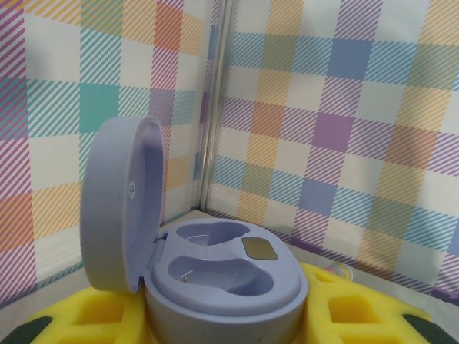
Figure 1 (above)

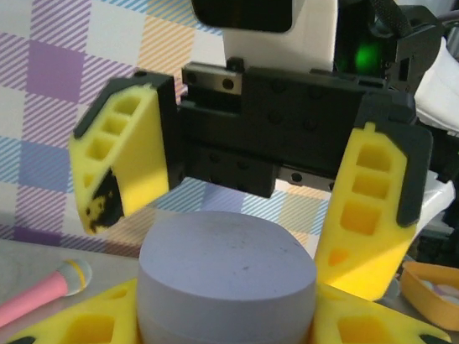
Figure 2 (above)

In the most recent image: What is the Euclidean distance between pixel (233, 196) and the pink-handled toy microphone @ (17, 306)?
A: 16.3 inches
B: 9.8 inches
A: 16.3 inches
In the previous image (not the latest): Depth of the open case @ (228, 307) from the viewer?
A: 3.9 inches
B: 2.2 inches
B: 2.2 inches
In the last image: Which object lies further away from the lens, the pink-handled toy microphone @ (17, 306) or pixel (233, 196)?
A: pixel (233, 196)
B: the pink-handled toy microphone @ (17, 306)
A: pixel (233, 196)
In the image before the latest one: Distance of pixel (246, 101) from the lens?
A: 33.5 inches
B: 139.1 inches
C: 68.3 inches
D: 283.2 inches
A: 33.5 inches
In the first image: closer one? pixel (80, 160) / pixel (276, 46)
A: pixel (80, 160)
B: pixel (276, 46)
A: pixel (80, 160)
